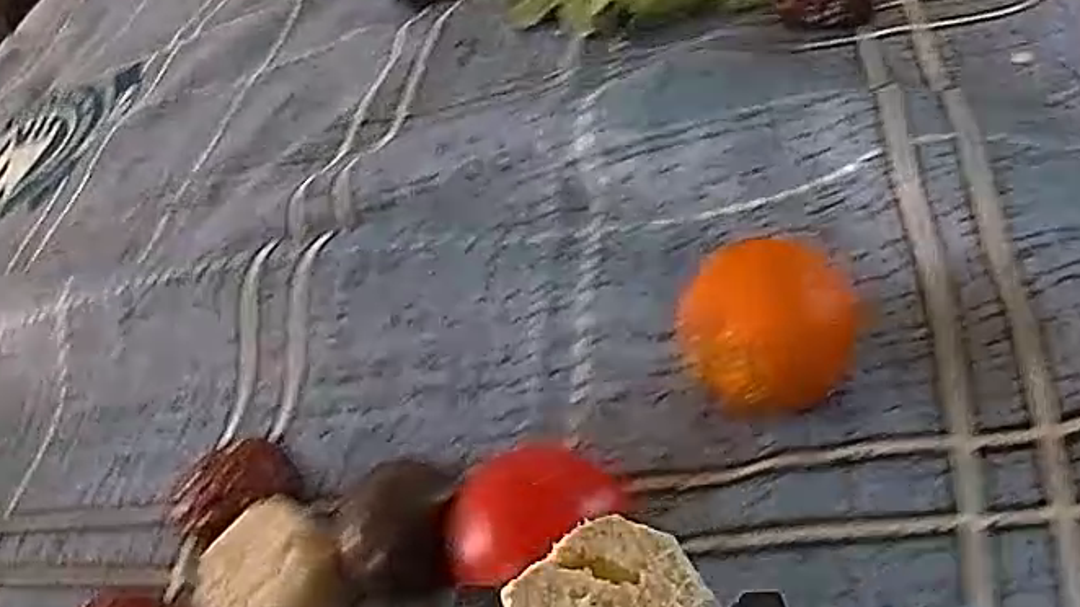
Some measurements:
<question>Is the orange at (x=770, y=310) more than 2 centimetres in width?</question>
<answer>Yes.</answer>
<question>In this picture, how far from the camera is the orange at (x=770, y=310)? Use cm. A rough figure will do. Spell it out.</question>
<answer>Sixteen centimetres.</answer>
